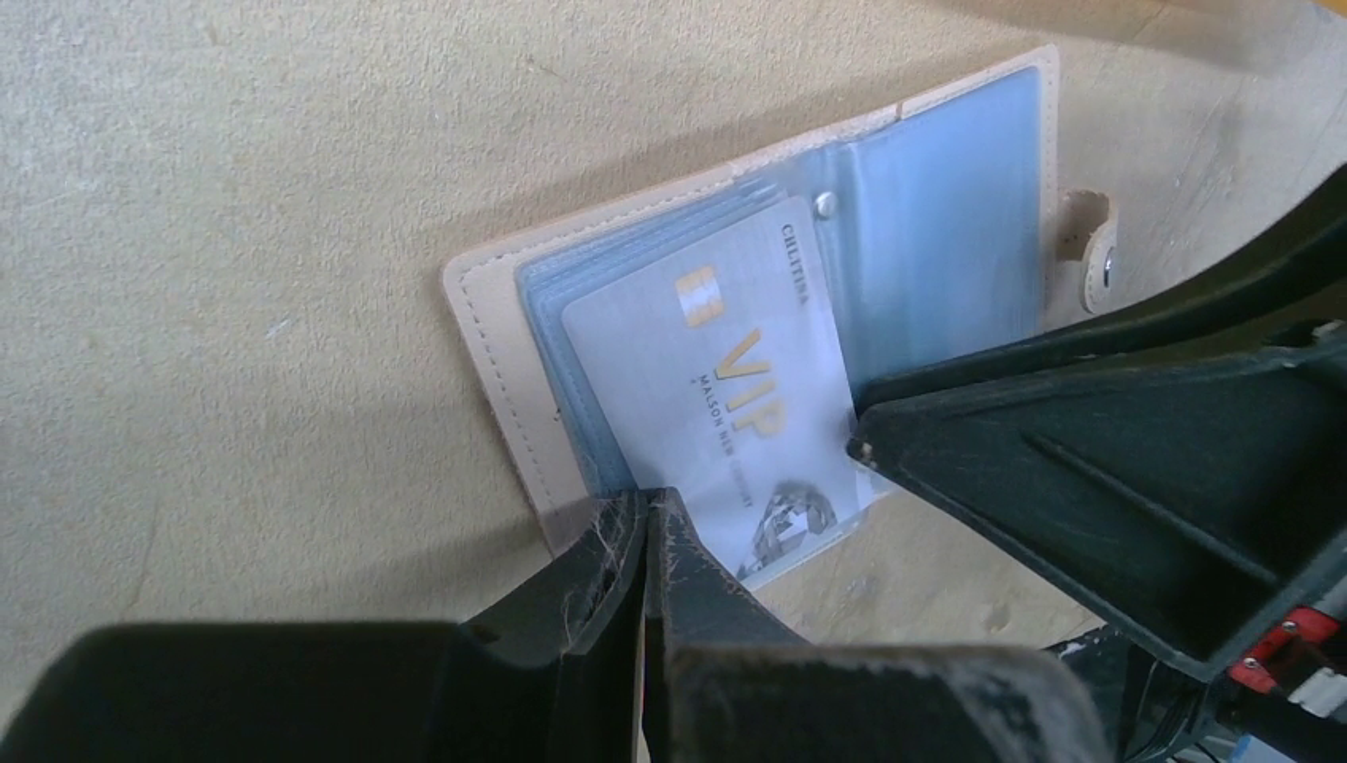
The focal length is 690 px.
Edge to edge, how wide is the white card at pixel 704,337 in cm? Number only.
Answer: 5.6
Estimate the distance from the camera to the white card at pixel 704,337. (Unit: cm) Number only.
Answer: 14.5
